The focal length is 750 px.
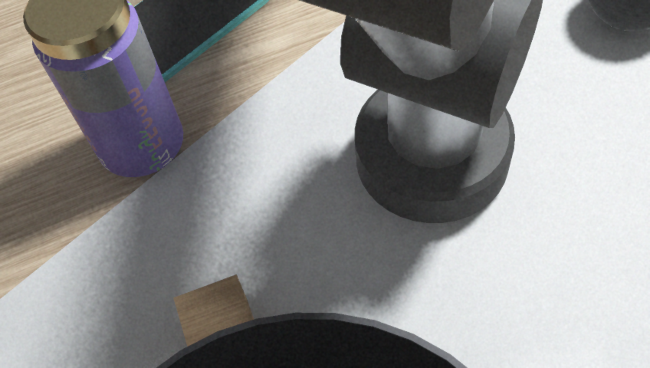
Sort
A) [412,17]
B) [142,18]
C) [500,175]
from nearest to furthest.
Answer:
[412,17], [500,175], [142,18]

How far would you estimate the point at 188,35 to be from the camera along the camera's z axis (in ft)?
1.849

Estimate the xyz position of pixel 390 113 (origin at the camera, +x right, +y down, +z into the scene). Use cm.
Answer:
(3.8, -4.2, 44.0)

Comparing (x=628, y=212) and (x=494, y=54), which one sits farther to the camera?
(x=628, y=212)

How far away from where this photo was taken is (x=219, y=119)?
20.88 inches

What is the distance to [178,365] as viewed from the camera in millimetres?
323

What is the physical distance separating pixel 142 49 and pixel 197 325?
161 mm

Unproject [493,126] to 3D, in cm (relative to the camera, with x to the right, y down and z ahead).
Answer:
(8.9, -3.0, 39.6)

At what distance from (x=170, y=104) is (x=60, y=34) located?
10.2 cm

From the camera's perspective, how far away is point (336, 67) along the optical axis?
1.794ft

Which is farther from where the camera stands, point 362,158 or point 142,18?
point 142,18

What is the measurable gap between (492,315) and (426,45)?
193 millimetres

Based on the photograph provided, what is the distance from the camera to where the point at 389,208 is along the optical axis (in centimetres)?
47.2

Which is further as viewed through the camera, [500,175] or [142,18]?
[142,18]

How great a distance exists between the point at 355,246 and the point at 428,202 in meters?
0.055

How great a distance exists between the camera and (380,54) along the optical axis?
376 millimetres

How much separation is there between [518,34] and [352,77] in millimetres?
91

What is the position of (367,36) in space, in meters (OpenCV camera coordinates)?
(0.021, -0.074, 0.375)

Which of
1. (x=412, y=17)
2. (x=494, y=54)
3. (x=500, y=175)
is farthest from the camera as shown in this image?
(x=500, y=175)

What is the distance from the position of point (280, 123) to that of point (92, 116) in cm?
13.3

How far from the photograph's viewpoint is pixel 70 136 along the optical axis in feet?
1.747

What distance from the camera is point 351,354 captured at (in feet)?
1.166

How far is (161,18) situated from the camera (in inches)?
22.64
